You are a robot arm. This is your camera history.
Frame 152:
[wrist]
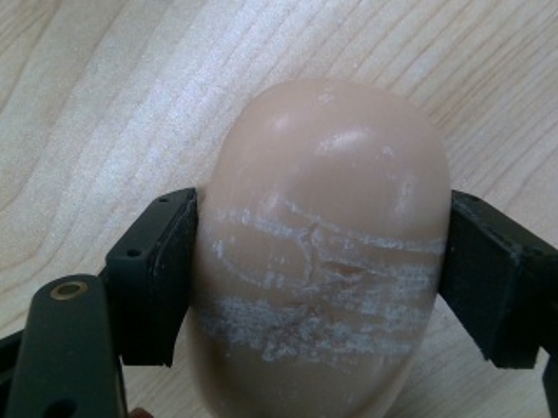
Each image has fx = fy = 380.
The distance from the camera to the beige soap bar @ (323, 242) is 6.6 cm.
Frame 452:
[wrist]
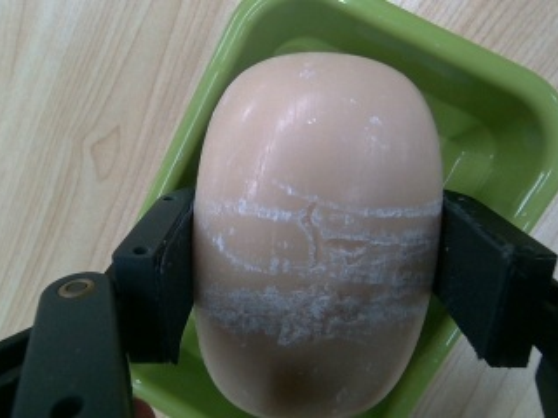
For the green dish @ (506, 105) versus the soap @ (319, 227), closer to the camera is the soap.
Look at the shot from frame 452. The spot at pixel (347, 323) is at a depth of 6.9 cm.
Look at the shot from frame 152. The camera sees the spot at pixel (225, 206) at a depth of 6.8 cm.
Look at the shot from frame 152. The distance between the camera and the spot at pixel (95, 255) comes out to 10.7 cm.
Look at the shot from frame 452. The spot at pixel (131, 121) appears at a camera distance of 13.8 cm.
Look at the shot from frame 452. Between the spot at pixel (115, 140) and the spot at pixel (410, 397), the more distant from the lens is the spot at pixel (115, 140).
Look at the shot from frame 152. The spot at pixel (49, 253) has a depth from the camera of 10.7 cm.
